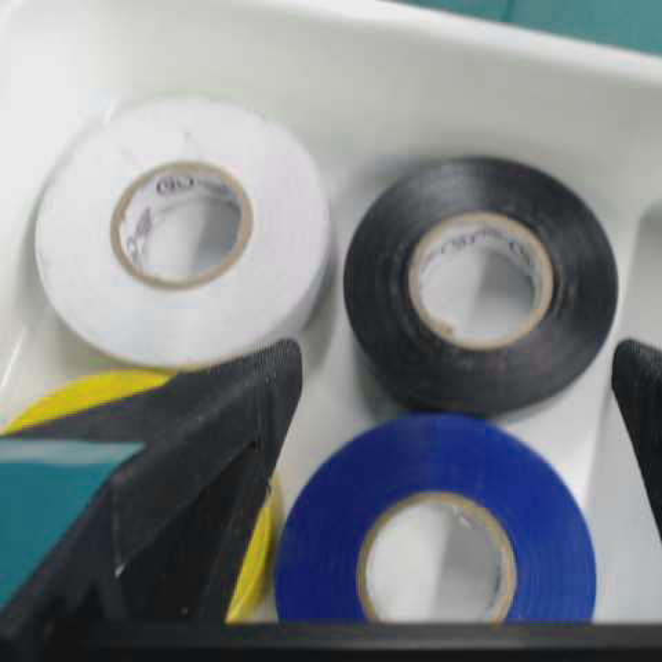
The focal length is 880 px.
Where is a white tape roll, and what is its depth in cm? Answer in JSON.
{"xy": [185, 228], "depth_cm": 22.9}
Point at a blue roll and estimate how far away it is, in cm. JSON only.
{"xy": [411, 455], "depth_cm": 20.5}
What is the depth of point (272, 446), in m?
0.15
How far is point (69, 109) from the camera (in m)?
0.24
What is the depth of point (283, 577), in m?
0.20
